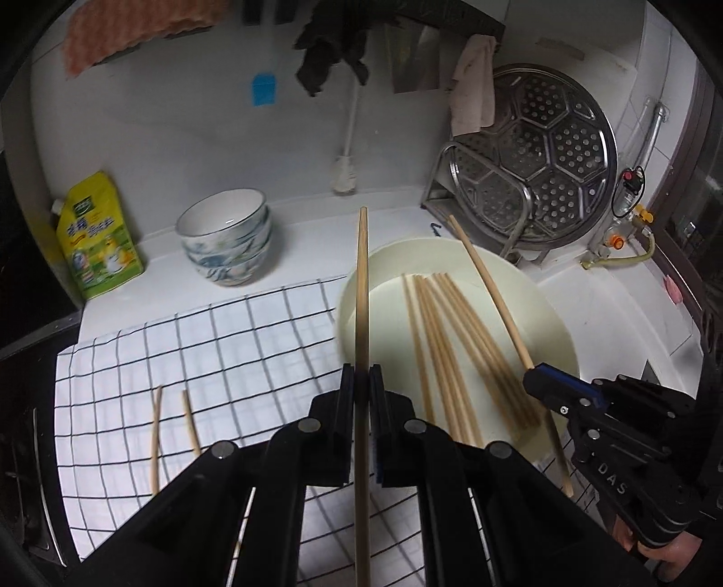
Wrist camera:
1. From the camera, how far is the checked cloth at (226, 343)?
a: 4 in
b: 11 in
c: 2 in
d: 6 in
b
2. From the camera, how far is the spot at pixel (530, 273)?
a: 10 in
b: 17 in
b
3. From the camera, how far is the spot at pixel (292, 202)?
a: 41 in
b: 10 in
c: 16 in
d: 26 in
c
